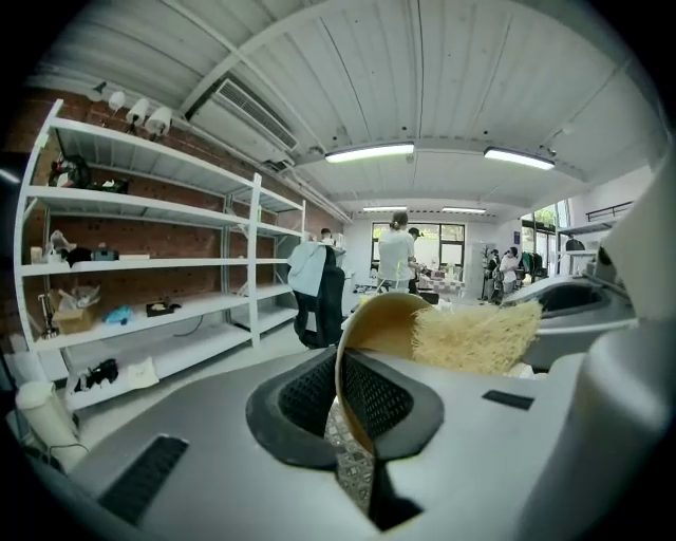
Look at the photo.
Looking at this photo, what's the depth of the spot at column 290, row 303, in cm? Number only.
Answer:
267
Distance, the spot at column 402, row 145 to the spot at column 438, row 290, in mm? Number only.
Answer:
2137
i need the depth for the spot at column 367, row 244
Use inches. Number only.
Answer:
216
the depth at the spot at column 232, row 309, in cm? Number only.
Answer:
195
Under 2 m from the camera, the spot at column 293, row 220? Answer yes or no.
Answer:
no
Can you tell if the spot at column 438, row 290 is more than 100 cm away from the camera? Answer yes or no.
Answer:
yes
